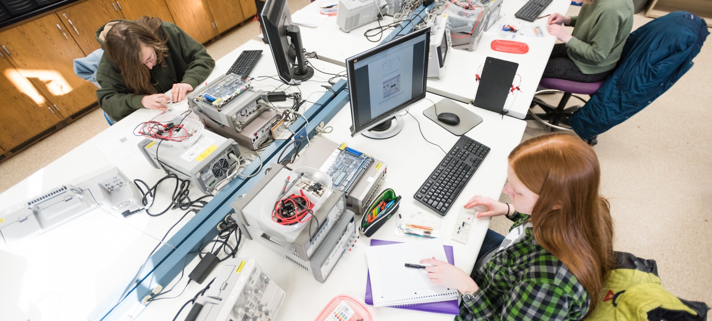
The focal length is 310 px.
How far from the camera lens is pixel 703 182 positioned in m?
2.13

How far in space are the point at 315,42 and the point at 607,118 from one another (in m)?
2.08

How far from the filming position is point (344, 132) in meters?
1.62

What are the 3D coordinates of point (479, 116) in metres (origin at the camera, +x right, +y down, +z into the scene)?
(0.67, -0.23, 1.65)

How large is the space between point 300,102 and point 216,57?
7.96ft

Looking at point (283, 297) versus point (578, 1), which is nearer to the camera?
point (283, 297)

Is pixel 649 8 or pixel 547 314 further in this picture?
pixel 649 8

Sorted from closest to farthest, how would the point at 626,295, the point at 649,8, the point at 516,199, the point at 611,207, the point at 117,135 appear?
the point at 626,295, the point at 516,199, the point at 117,135, the point at 611,207, the point at 649,8

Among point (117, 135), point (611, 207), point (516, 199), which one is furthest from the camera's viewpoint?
point (611, 207)

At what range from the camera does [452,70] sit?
1.97 meters

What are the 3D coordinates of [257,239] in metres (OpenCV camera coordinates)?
(-0.37, 0.30, 1.16)

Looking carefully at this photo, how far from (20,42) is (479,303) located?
3.64 metres

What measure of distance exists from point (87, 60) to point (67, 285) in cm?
137

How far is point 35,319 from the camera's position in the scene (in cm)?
102

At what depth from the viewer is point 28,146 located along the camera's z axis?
273 cm

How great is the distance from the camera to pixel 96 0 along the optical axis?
276cm

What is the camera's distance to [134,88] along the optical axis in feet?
5.85

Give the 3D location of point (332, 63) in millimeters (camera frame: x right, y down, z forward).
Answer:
(-164, -673, 2133)

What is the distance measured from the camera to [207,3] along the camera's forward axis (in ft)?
11.8

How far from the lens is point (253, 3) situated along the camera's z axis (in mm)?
4125

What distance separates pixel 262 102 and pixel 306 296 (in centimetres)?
94

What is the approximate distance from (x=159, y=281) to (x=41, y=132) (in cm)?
280

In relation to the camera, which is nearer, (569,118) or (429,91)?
(429,91)
